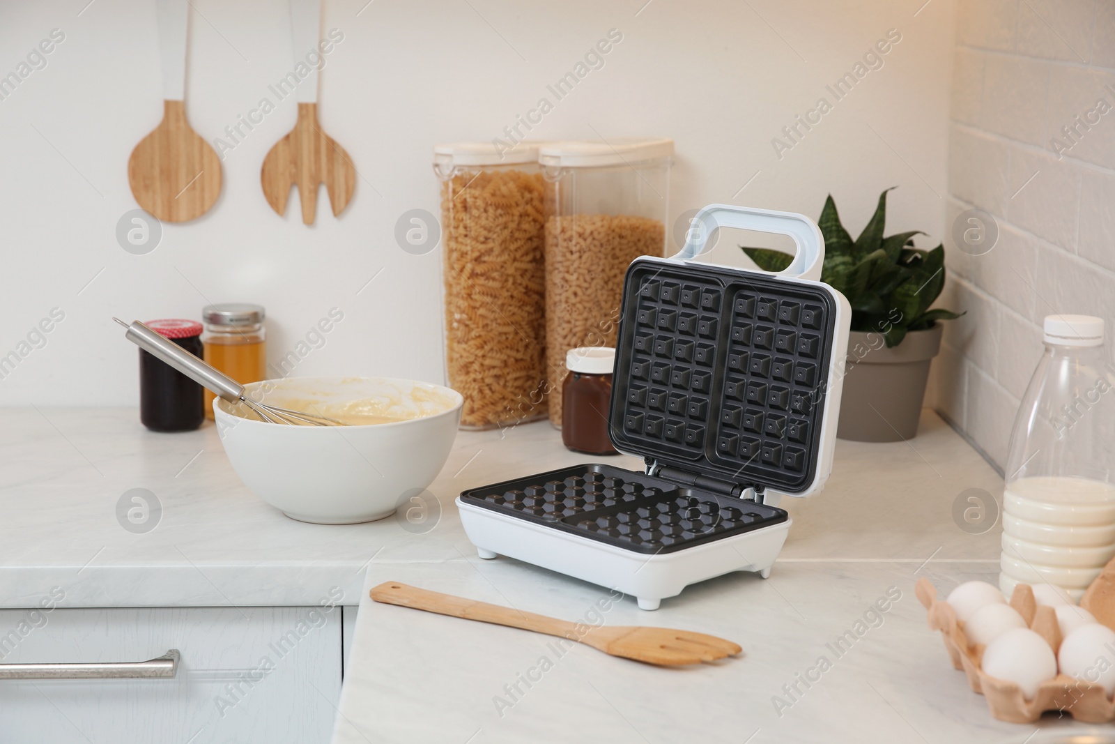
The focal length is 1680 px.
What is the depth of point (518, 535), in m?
1.24
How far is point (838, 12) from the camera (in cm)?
167.1
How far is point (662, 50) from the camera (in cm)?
168.0
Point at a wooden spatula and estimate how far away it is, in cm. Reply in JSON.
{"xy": [561, 628], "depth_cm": 116.2}
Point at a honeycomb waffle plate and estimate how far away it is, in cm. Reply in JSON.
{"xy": [624, 509], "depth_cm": 127.3}
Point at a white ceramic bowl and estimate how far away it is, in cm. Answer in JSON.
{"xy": [343, 451], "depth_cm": 129.9}
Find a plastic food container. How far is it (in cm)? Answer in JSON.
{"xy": [596, 238], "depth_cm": 156.7}
